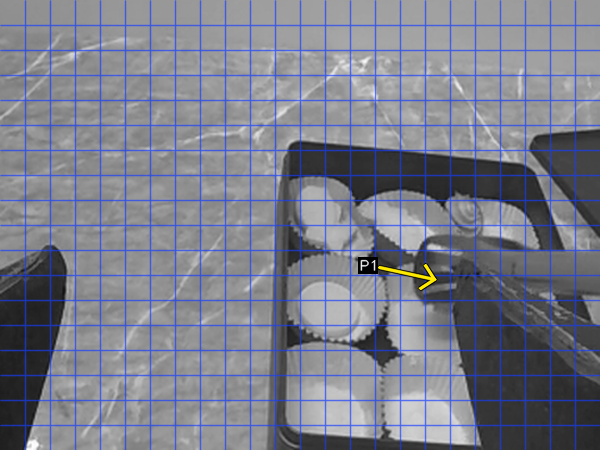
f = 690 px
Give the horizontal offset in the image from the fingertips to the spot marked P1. right by 10.3 cm
